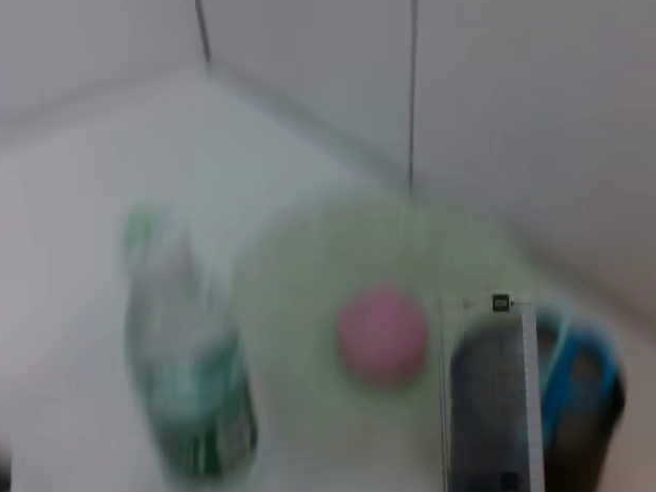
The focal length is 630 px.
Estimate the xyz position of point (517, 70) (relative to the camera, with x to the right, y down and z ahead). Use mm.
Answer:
(140, -129, 469)

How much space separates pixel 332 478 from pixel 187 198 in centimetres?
37.0

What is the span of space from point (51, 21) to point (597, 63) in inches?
24.41

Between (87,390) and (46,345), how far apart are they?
6.9 cm

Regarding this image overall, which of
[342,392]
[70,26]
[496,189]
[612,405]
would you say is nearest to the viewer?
[612,405]

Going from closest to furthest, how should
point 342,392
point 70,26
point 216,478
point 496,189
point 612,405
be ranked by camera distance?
point 612,405, point 216,478, point 342,392, point 496,189, point 70,26

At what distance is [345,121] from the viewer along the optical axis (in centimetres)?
68.0

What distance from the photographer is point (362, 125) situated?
657mm

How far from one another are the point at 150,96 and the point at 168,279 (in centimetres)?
62.6

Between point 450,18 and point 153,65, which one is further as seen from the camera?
point 153,65

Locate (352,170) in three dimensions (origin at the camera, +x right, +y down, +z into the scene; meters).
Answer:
(0.026, -0.082, 0.693)

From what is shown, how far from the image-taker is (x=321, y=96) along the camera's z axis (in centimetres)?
69.7

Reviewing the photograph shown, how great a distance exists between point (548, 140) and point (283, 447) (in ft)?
0.953

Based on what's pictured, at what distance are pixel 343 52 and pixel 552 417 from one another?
434mm

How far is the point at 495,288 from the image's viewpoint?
1.669 ft

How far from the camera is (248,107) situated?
83.8 cm

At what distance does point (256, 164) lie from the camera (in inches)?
28.30

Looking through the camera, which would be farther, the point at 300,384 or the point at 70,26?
the point at 70,26

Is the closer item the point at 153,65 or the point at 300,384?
the point at 300,384

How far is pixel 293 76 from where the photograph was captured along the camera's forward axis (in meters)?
0.726

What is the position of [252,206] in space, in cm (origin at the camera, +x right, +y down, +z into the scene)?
(-7.7, -4.0, 65.2)

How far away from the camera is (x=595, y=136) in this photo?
0.439 m

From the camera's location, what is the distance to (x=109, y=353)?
503 mm
